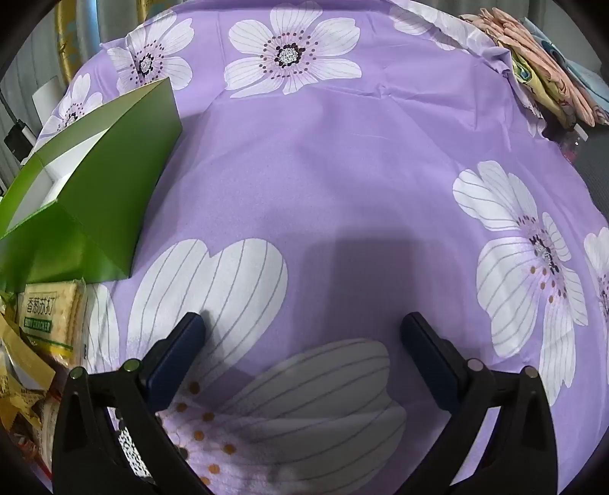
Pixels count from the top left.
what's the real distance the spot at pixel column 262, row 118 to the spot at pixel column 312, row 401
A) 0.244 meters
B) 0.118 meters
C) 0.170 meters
A
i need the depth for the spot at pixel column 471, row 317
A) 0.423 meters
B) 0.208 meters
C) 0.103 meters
C
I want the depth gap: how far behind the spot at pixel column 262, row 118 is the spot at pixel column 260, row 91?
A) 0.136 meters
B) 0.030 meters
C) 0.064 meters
C
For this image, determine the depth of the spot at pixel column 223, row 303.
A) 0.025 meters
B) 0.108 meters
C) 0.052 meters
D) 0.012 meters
B
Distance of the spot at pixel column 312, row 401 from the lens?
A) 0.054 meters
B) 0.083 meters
B
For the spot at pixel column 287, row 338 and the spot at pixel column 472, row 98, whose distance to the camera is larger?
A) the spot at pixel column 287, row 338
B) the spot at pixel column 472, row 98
B
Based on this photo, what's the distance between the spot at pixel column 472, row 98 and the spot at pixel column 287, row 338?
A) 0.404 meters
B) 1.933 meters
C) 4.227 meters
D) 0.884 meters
A
